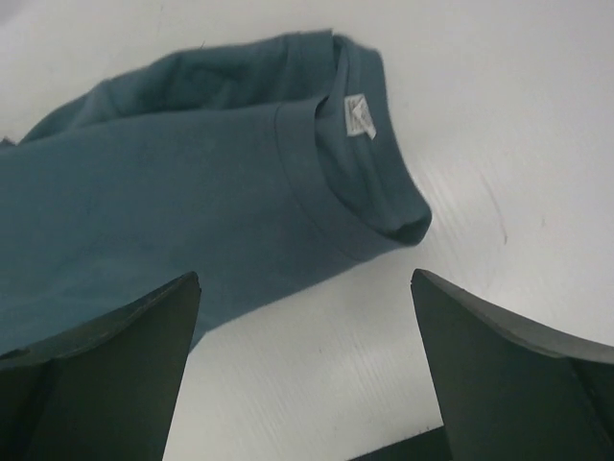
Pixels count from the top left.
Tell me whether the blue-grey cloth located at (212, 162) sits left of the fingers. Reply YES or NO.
YES
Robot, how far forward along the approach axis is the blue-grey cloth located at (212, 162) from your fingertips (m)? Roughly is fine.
0.12
